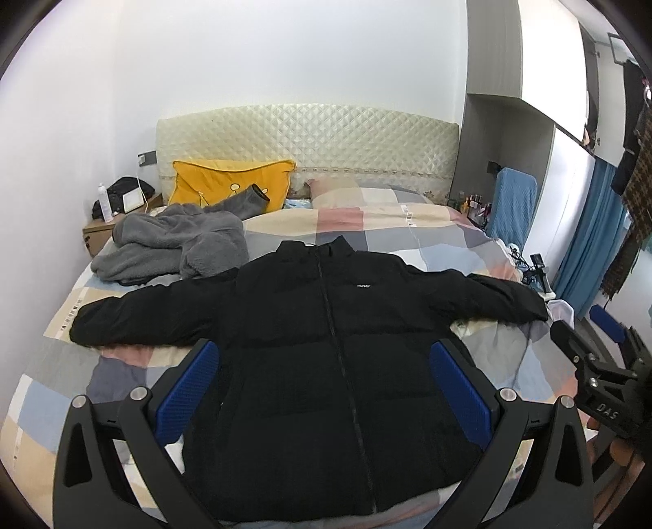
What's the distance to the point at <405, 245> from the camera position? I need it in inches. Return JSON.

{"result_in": 33.5}

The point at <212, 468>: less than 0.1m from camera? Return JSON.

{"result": false}

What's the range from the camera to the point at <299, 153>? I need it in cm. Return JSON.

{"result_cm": 119.2}

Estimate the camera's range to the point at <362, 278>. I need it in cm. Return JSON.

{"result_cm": 63.8}

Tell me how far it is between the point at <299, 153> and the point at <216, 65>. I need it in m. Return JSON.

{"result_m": 0.735}

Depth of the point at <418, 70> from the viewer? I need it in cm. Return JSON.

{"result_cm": 102.8}

